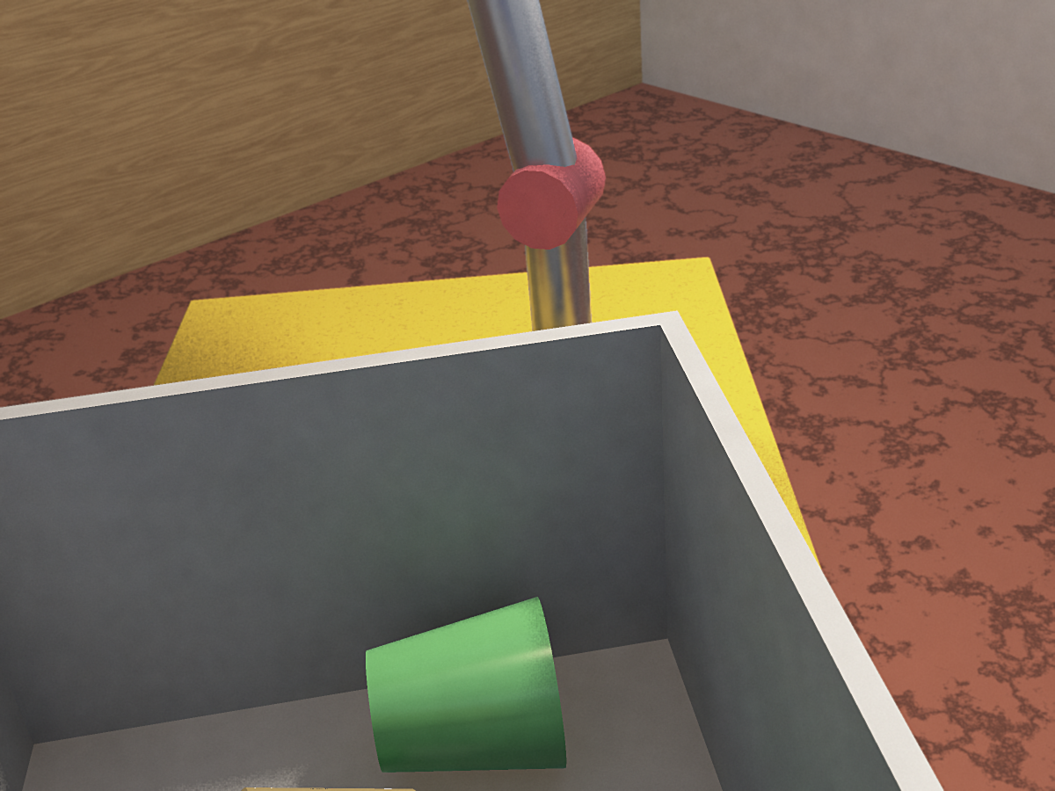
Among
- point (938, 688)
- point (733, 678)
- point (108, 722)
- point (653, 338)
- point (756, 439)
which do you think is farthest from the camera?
point (938, 688)

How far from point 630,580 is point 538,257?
24.7cm

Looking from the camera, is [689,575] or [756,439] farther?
[756,439]

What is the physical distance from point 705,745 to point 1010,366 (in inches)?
72.98

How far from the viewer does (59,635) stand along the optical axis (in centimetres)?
66.9

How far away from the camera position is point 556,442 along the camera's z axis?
653 mm

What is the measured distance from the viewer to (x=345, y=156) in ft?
10.73

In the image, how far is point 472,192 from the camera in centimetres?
323.8

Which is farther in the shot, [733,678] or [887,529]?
[887,529]

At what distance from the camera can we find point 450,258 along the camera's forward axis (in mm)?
2906

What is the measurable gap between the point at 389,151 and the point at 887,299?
57.44 inches

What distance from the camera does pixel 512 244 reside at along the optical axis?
294.6 centimetres

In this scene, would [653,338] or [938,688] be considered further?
[938,688]

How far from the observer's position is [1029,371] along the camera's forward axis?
229.5 centimetres

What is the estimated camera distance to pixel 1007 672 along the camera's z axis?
166.4cm

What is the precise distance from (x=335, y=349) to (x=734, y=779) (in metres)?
0.59

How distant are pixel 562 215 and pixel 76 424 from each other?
0.35 meters

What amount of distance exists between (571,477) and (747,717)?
16.7 cm

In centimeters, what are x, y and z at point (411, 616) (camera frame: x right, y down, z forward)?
(-6.6, 12.7, 70.0)

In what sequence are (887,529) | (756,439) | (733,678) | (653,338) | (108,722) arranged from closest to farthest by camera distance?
(733,678), (653,338), (108,722), (756,439), (887,529)

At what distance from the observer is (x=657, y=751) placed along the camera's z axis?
0.67 meters

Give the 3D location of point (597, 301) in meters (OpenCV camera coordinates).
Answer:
(0.064, -0.087, 1.120)

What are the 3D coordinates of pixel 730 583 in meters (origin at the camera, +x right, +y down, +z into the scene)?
(0.092, 0.085, 0.554)
